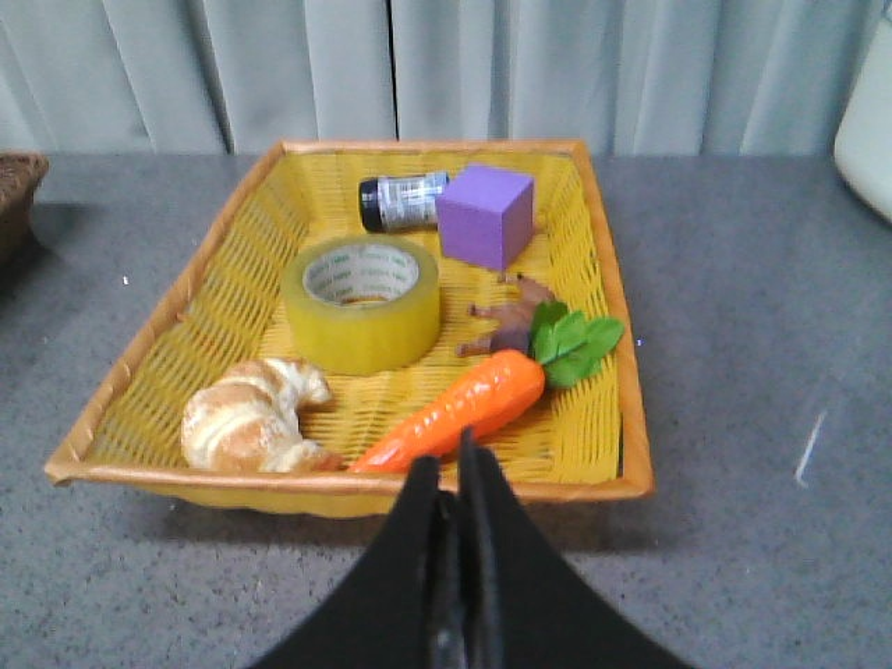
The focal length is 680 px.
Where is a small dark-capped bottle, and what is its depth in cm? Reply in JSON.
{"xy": [397, 200], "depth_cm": 58.1}
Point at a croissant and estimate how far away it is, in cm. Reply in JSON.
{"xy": [252, 416], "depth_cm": 37.1}
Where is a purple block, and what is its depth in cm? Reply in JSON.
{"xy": [487, 215], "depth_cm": 52.4}
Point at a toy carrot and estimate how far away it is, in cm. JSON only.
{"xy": [467, 404], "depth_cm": 39.2}
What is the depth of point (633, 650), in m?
0.06
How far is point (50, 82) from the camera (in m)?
0.74
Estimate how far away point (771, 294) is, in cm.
54.2
